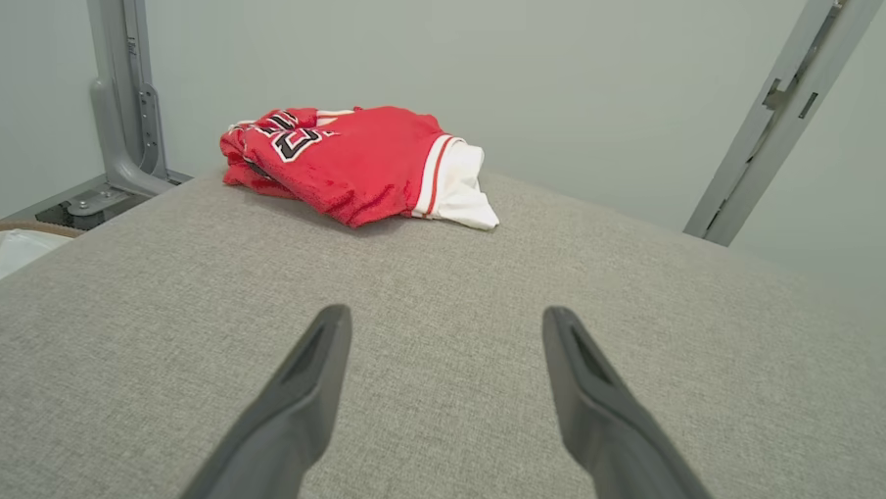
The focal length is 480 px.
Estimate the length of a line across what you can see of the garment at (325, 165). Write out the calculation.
True span ≈ 20.4 cm
Edges: (229, 163), (479, 169)
Apparent span = √((479 − 229)² + (169 − 163)²) = 250 px
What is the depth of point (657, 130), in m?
0.693
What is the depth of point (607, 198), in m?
0.761
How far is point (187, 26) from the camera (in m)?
0.797
